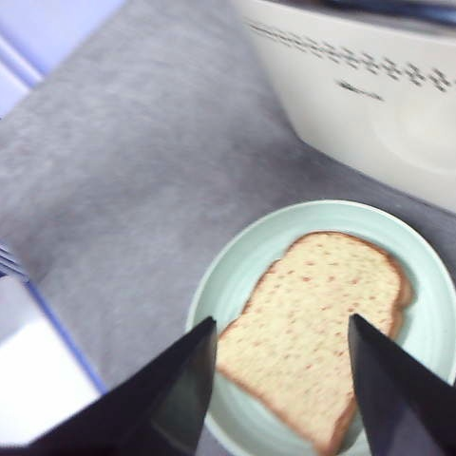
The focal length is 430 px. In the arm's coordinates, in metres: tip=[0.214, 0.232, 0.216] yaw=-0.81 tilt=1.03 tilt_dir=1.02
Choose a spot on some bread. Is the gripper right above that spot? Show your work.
Bread: at (321, 314)
Where the gripper would land: (399, 435)
Gap right in the picture ≈ -0.040 m
Gap up in the picture ≈ 0.078 m
Picture right, in the arm's axes = (cos(yaw), sin(yaw)) = (cos(-0.81), sin(-0.81)) = (0.689, -0.724)
Picture up, in the arm's axes = (-sin(yaw), cos(yaw)) = (0.724, 0.689)
Move = gap right · picture right + gap up · picture up = -0.040 · (0.689, -0.724) + 0.078 · (0.724, 0.689) = (0.029, 0.083) m
New position = tip + move = (0.214, 0.232) + (0.029, 0.083) = (0.243, 0.315) m
Length of the move = √(0.029² + 0.083²) = 0.088 m
Lined up (within 0.02 m)? 0.088 ≥ 0.02, so no
